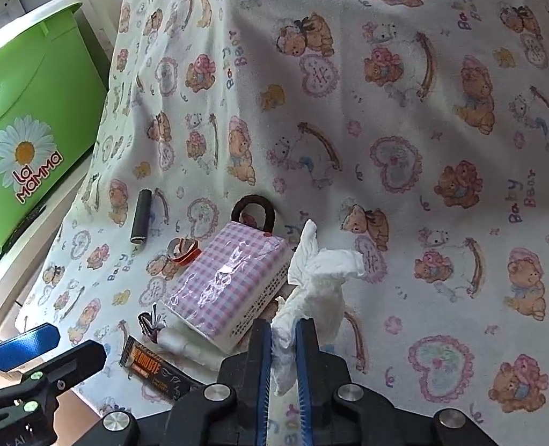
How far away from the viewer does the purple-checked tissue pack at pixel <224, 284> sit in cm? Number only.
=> 18.1
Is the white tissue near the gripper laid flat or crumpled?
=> The white tissue is crumpled.
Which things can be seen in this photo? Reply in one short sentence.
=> There is a patterned cloth, a purple-checked box-shaped pack, a white tissue, a black ring, a few small dark objects, a green object with a daisy on it, and parts of a gripper.
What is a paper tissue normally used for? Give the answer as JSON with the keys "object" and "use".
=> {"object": "paper tissue", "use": "wiping the nose, face or small spills"}
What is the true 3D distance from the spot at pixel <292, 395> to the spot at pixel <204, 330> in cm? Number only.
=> 5.7
